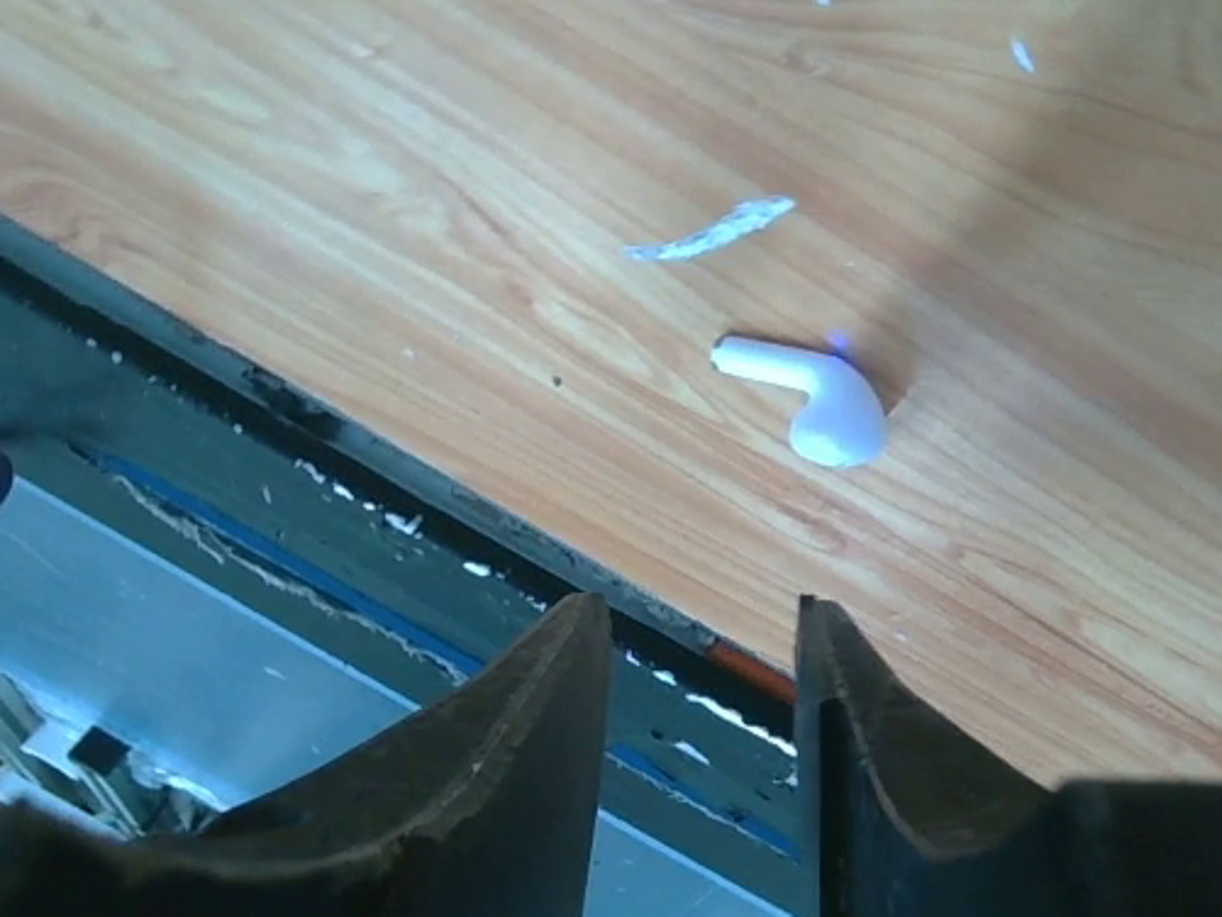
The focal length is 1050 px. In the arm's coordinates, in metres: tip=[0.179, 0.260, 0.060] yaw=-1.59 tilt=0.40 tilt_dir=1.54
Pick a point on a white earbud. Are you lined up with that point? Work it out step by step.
White earbud: pixel (837, 428)
Going straight down, the gripper lands at: (789, 429)
Error right in the image ≈ 0.009 m
Error up in the image ≈ 0.003 m
Image right, in the arm's axes = (cos(yaw), sin(yaw)) = (cos(-1.59), sin(-1.59)) = (-0.019, -1.000)
Image up, in the arm's axes = (-sin(yaw), cos(yaw)) = (1.000, -0.019)
Move = error right × image right + error up × image up = 0.009 × (-0.019, -1.000) + 0.003 × (1.000, -0.019) = (0.003, -0.009) m
New position = tip + move = (0.179, 0.260) + (0.003, -0.009) = (0.182, 0.251) m
Distance to move = √(0.003² + (-0.009)²) = 0.009 m
Lined up (within 0.02 m)? 0.009 < 0.02, so yes
